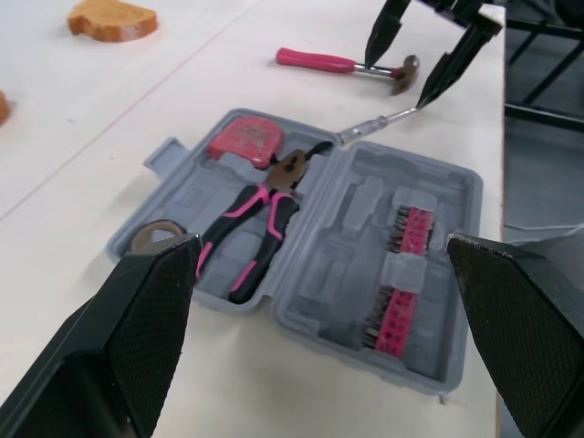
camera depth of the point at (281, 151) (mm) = 335
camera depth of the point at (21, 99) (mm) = 402
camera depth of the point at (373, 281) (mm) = 252
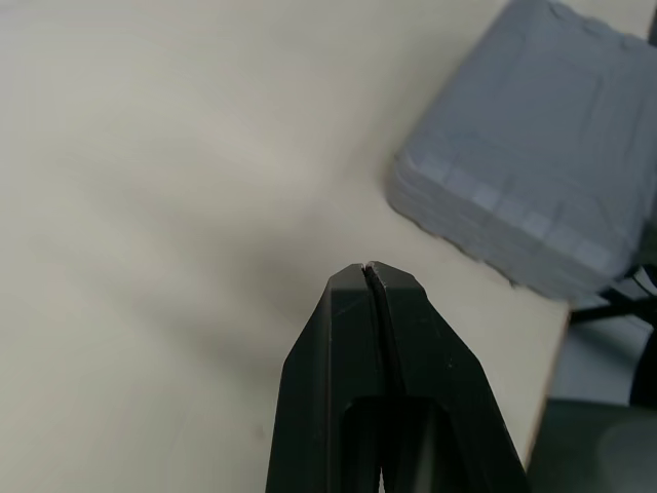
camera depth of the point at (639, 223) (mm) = 189
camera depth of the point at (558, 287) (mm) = 200
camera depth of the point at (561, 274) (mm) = 193
